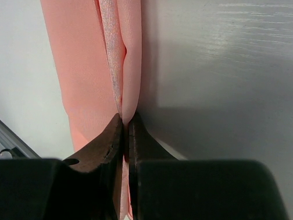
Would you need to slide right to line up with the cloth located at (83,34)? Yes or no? No.
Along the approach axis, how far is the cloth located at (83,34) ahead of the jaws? Moving straight along its axis, the tool tip reaches the level of the cloth located at (83,34) after 1.4 inches.
